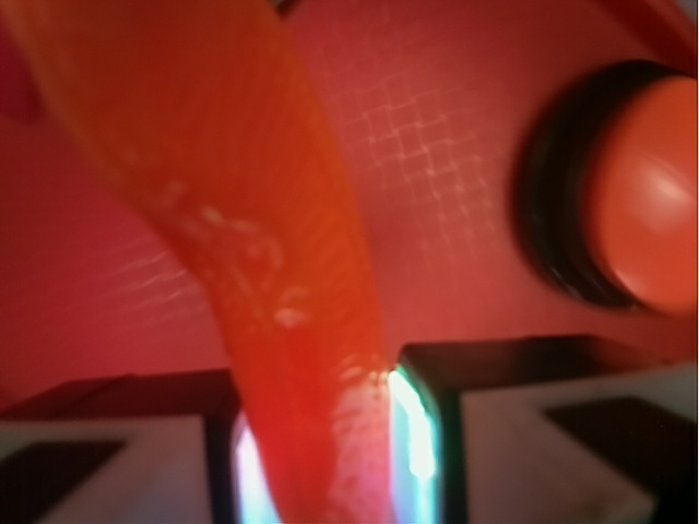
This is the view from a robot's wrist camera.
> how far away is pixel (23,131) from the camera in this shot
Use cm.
12.8 centimetres
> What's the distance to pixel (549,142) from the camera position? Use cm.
11.6 centimetres
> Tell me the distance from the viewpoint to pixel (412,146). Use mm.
125 millimetres
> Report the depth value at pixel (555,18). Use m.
0.111 metres
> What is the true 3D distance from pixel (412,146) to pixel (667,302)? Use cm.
9.4 centimetres
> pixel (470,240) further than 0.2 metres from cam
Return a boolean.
false
